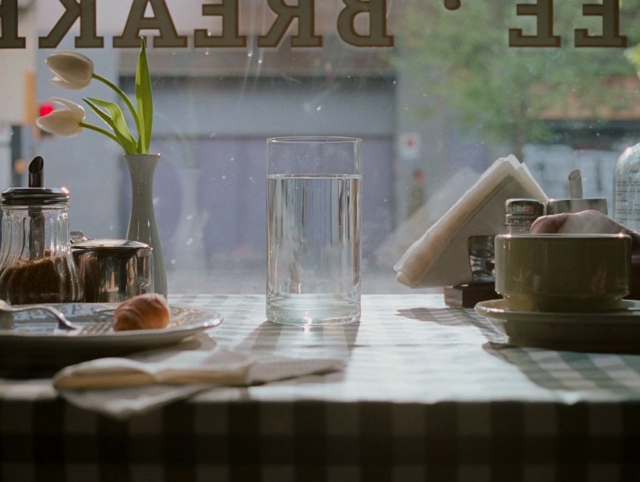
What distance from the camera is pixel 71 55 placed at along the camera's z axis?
828 mm

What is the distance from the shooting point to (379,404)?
38 cm

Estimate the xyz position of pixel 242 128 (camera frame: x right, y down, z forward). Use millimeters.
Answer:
(-157, -228, 1396)

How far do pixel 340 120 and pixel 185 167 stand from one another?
32 centimetres

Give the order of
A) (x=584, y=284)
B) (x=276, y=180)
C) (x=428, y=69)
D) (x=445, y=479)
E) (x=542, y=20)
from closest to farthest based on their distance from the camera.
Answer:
(x=445, y=479)
(x=584, y=284)
(x=276, y=180)
(x=542, y=20)
(x=428, y=69)

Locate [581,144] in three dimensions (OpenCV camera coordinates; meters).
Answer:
(0.53, -0.20, 1.40)

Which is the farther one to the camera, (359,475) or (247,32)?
(247,32)

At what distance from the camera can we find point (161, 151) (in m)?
1.38

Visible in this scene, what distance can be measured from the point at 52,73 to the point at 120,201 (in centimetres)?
29

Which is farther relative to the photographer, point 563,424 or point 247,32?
point 247,32

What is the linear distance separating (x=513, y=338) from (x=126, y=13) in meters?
0.99

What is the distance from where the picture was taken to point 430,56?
4.77 ft

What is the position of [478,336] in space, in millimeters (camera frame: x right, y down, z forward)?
(143, 86, 619)

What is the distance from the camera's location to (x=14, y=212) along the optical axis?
0.70 meters

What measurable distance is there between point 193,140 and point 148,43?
0.67 ft

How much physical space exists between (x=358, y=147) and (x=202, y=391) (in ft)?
1.19

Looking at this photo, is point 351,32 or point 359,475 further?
point 351,32

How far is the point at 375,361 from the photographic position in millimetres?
502

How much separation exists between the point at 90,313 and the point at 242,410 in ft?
0.90

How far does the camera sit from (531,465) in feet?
1.24

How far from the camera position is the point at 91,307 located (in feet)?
2.03

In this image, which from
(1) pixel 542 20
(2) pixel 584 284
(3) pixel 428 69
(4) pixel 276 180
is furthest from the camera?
(3) pixel 428 69

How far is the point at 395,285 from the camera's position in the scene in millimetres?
1320
